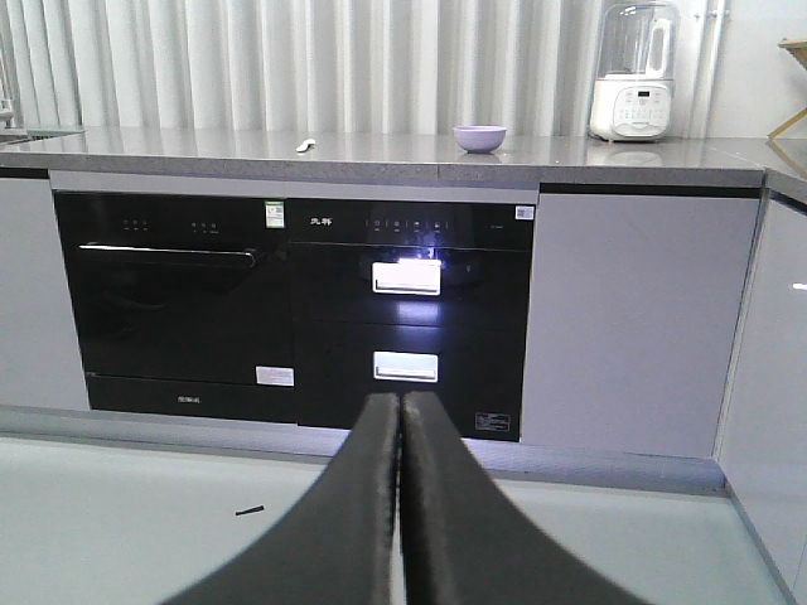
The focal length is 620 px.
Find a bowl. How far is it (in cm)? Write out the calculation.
Position in the image: (477, 139)
Endpoints: (455, 139), (503, 139)
Size in the image = 503 - 455 = 48 px
True size ~ 11.5 cm
Depth = focal length * true size / size in the image = 620 * 11.5 / 48 = 148.5 cm
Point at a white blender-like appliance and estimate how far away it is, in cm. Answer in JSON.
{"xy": [632, 101], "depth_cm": 167.4}
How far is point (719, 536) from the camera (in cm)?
143.5
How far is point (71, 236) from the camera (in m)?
1.57
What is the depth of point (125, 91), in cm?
208.7
